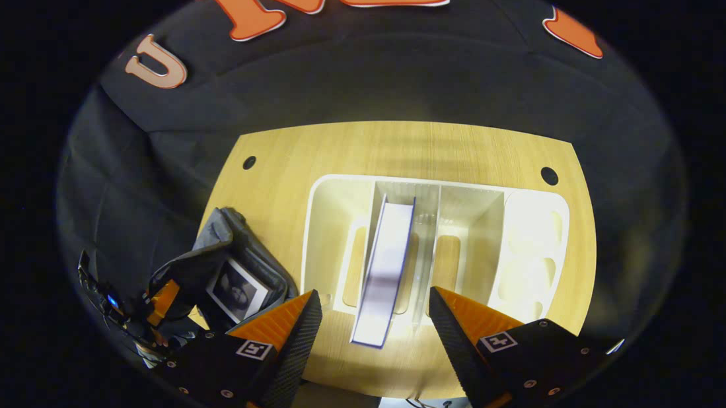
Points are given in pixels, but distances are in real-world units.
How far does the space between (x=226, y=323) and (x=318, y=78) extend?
28.46 inches

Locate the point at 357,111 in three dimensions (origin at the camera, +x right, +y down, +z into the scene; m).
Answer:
(-0.016, -0.273, 0.505)

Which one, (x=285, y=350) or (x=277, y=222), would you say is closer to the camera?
(x=285, y=350)

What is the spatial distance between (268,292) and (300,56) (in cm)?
56.0

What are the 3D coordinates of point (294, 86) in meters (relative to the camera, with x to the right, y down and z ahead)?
(-0.159, -0.313, 0.405)

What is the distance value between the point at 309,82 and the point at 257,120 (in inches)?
11.02

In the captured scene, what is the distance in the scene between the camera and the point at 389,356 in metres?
0.30

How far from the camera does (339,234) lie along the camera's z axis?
0.41 metres

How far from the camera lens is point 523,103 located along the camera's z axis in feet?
1.02

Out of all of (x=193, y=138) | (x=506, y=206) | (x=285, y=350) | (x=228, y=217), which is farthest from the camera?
(x=193, y=138)

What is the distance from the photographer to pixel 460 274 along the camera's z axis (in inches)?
13.12

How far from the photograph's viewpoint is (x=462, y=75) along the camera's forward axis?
0.30 meters

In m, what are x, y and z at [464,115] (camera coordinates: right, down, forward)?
(0.243, -0.246, 0.430)

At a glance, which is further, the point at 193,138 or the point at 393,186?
the point at 193,138

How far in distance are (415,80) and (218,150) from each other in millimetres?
905

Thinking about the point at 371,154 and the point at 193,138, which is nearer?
the point at 371,154

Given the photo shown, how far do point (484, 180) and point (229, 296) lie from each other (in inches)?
26.86

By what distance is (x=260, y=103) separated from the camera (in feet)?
1.55

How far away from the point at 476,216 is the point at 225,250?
0.55 meters

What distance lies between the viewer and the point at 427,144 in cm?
48.4

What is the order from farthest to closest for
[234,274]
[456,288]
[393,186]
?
[234,274] > [456,288] > [393,186]

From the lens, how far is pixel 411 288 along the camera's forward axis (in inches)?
13.80

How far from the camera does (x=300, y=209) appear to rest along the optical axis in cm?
50.1
